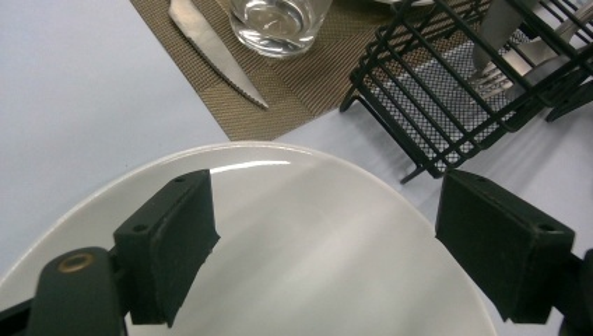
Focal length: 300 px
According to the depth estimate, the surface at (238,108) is 18.7 cm from the camera.
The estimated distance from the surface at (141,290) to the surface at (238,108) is 13.8 cm.
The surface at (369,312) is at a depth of 15.0 cm.
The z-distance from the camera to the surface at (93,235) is 12.2 cm.
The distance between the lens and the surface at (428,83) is 24.1 cm.
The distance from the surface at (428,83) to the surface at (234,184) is 18.0 cm.
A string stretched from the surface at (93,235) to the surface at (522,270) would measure 14.3 cm.
